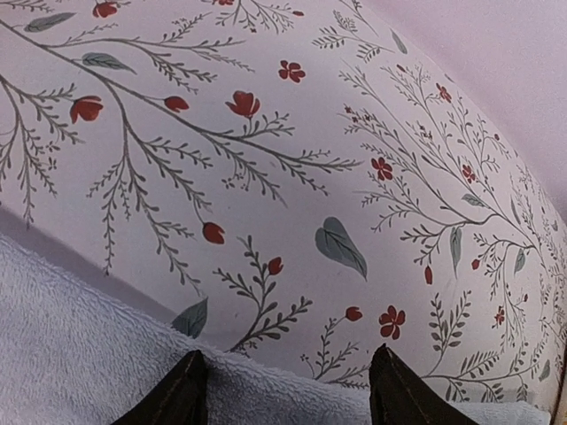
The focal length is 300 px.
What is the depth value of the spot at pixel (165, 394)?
6.5cm.
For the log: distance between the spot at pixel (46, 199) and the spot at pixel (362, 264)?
13.8cm.
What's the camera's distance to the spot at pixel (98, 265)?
9.4cm.
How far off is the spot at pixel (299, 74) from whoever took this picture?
15.8cm.
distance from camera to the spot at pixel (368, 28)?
20.6cm.
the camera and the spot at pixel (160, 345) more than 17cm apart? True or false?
False.
